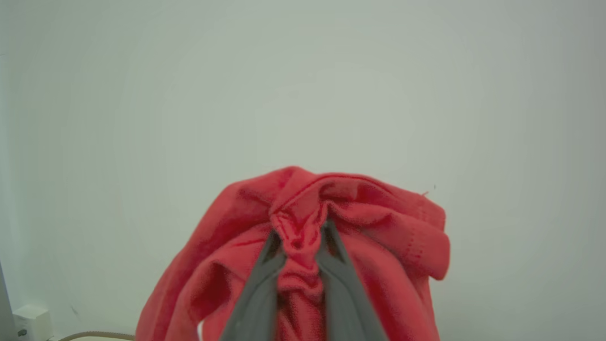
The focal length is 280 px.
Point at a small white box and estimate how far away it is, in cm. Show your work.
Pixel: (31, 323)
Edge pixels: (17, 329), (51, 322)
Apparent size = sqrt((51 - 17)**2 + (329 - 322)**2) = 35 px
Actual size ~ 8.6 cm
Depth = focal length * actual size / apparent size = 280 * 8.6 / 35 = 68.8 cm
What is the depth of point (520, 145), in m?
0.433
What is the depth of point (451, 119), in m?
0.448
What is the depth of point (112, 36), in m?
0.527
